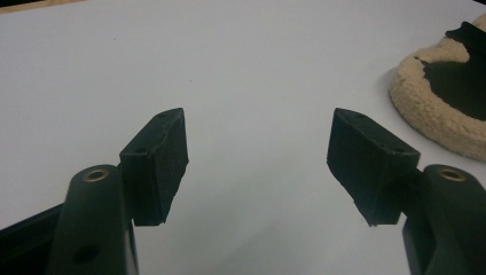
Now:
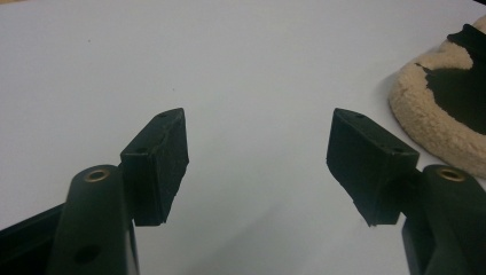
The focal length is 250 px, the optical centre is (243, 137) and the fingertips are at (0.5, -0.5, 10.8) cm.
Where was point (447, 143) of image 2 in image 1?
[442, 127]
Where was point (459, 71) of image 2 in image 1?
[455, 64]
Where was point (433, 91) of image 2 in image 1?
[430, 80]
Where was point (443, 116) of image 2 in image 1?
[437, 102]
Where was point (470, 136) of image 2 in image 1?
[462, 120]
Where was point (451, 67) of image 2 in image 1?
[448, 60]
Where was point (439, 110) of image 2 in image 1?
[434, 97]
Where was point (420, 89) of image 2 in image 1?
[417, 79]
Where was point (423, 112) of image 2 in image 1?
[419, 99]
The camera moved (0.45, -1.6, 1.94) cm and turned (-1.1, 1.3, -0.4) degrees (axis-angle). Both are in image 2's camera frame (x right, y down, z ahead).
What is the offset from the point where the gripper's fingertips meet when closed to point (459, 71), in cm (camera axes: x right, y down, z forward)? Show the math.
In image 1: (455, 64)
Lens distortion: small
With the camera's turn undone = (455, 64) rotated by (1.1, -1.3, 0.4) degrees = (447, 62)
Shift in x = 447 - 459 = -12 px
Pixels from centre = 447 - 243 = 204 px
Depth = (focal length · move right - pixels from centre · move ahead) / shift = (250 · 0.45 - 204 · 1.94) / (-12) = (112.5 - 395.76) / (-12) = -283.26 / (-12) = 23.6 cm
Right of the camera ≈ 20.6 cm
Down from the camera ≈ -6.4 cm
From the fingertips = (right, down, depth) - fingertips = (20.6, -6.4, 23.6) - (0.5, -0.5, 10.8) = (20.1, -5.9, 12.8) cm
If I closed now, would that point be between the fingertips? no
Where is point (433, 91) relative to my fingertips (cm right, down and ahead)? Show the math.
In image 1: (430, 80)
Lens distortion: small
With the camera's turn undone = (430, 80) rotated by (1.1, -1.3, 0.4) degrees = (423, 77)
Shift in y = 77 - 91 = -14 px
Pixels from centre = 77 - 137 = -60 px
Depth = (focal length · move down - pixels from centre · move ahead) / shift = (250 · (-1.6) - (-60) · 1.94) / (-14) = (-400 - (-116.4)) / (-14) = -283.6 / (-14) = 20.3 cm
Right of the camera ≈ 15.7 cm
Down from the camera ≈ -3.8 cm
From the fingertips = (right, down, depth) - fingertips = (15.7, -3.8, 20.3) - (0.5, -0.5, 10.8) = (15.2, -3.3, 9.5) cm
If I closed now, would that point be between the fingertips? no
